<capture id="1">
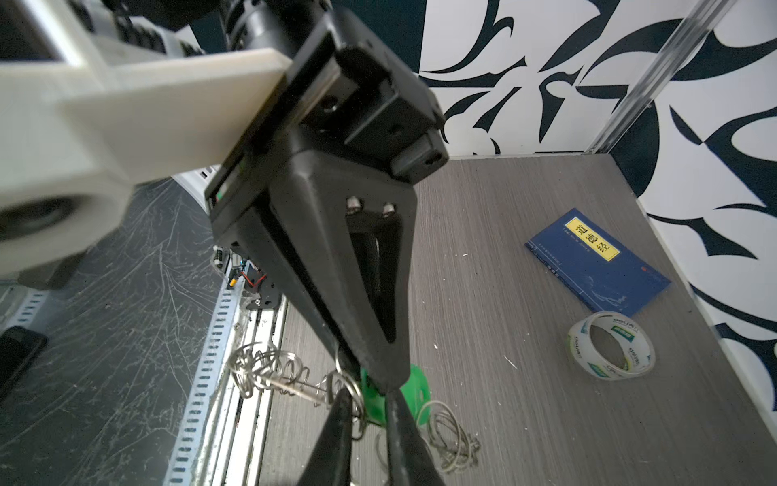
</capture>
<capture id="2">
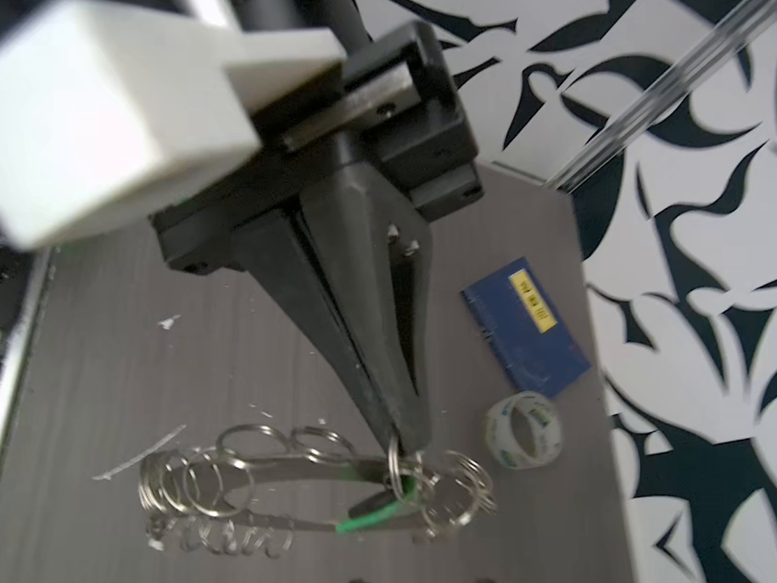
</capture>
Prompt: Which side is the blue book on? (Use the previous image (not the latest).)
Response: right

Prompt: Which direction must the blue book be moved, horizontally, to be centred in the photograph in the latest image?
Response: left

